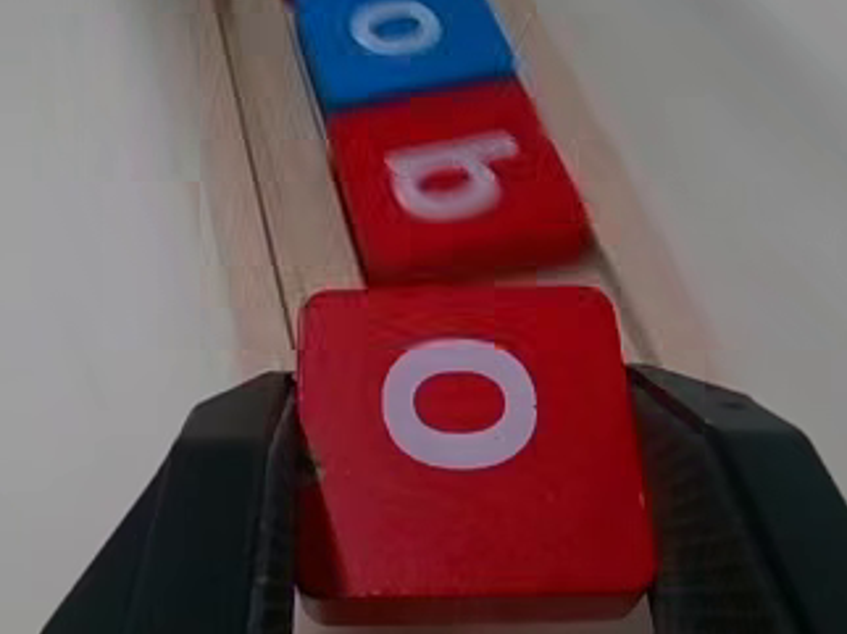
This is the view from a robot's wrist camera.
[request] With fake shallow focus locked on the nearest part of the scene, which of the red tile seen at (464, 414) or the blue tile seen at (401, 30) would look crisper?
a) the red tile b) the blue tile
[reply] a
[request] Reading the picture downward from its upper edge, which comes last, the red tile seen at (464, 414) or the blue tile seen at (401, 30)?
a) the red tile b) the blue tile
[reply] a
